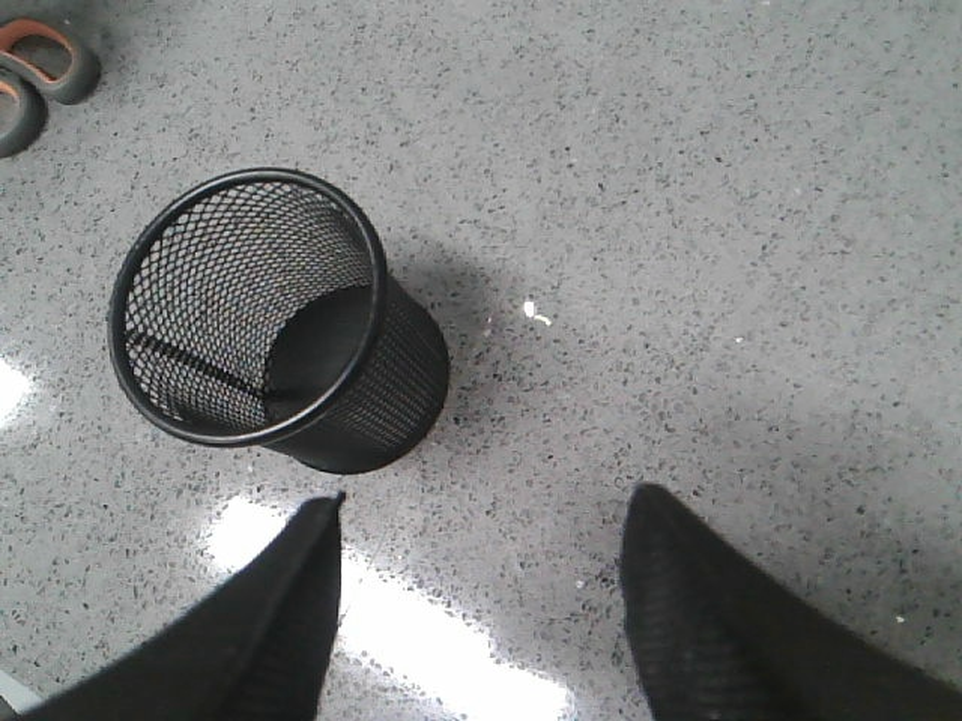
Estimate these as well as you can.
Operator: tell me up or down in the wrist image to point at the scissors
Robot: up
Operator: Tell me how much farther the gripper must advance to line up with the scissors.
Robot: 12.1 inches
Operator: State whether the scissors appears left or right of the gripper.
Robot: left
